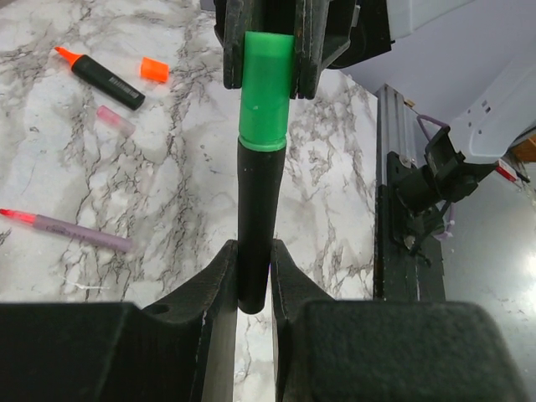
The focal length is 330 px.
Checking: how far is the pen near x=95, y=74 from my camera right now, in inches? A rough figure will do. About 14 in.
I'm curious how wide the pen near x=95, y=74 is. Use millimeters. It's about 23 mm across.
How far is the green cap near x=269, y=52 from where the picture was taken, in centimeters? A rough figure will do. 9 cm from the camera.
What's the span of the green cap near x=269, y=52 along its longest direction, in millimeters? Around 34 mm long.
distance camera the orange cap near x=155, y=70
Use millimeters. 401 mm.
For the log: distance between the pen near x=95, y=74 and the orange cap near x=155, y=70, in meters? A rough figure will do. roughly 0.07 m
